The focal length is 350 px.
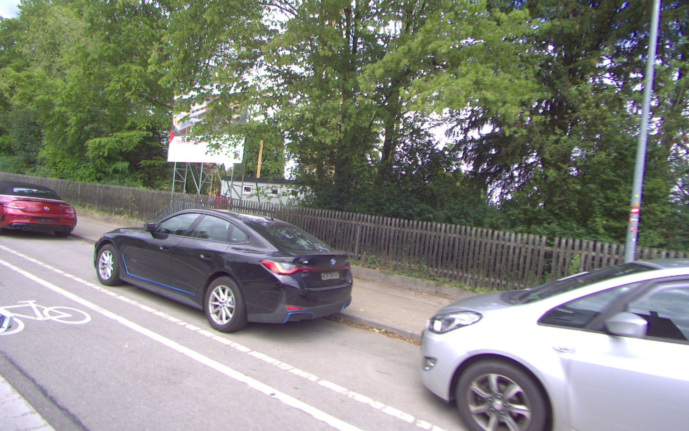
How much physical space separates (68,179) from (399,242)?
1781 centimetres

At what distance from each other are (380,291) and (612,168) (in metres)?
4.95

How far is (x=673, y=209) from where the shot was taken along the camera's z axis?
20.1ft

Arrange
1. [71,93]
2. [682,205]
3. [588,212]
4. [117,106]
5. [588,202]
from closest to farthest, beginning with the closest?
[682,205] → [588,202] → [588,212] → [71,93] → [117,106]

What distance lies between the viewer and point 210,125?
9.41 m

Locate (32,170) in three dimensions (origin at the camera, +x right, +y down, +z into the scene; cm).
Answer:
(-1825, -306, 2060)

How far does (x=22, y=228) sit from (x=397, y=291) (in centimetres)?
921

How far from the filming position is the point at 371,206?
918 centimetres

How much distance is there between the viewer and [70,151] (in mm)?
19030

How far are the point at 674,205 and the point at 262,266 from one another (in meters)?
7.25

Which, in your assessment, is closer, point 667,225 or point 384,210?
point 667,225

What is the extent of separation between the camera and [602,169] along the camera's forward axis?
6451 mm

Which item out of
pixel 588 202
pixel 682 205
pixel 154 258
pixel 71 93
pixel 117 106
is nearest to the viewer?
pixel 154 258

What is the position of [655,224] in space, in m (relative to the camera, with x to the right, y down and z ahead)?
(5.38, -0.01, 6.16)

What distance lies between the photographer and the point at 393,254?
819cm

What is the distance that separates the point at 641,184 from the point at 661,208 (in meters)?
1.10

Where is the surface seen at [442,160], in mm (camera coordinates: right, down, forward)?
(2283, -1477, 8401)

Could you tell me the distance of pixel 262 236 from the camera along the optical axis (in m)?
4.48

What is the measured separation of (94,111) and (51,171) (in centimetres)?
589

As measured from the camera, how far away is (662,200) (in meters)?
6.24

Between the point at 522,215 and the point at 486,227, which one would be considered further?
the point at 522,215

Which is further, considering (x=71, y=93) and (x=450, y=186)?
(x=71, y=93)

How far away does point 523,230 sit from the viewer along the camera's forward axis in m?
7.39
